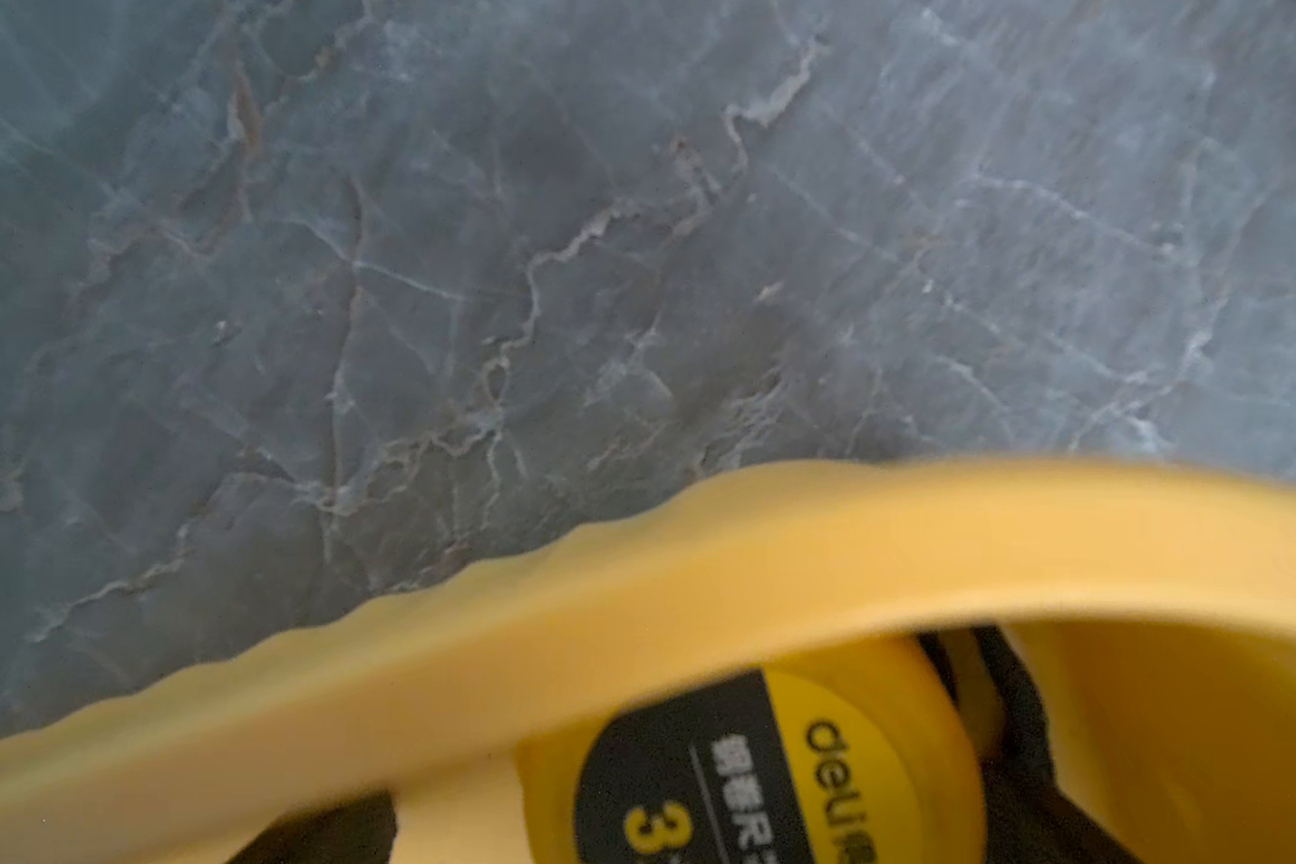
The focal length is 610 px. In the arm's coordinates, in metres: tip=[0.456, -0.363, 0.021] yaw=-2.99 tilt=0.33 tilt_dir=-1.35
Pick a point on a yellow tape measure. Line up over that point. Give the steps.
Yellow tape measure: at (754, 835)
Going straight down, the gripper lands at: (668, 805)
Offset right in the image ≈ 0.011 m
Offset up in the image ≈ 0.013 m, ignoring height (the point only appears below the landing spot because of the viewpoint)
Image right, in the arm's axes = (cos(yaw), sin(yaw)) = (cos(-2.99), sin(-2.99)) = (-0.989, -0.151)
Image up, in the arm's axes = (-sin(yaw), cos(yaw)) = (0.151, -0.989)
Move = offset right · image right + offset up · image up = 0.011 · (-0.989, -0.151) + 0.013 · (0.151, -0.989) = (-0.009, -0.015) m
Goal = tip + move = (0.456, -0.363) + (-0.009, -0.015) = (0.447, -0.378) m
Length of the move = √((-0.009)² + (-0.015)²) = 0.017 m
Lined up already (within 0.02 m)? 0.017 < 0.02, so yes
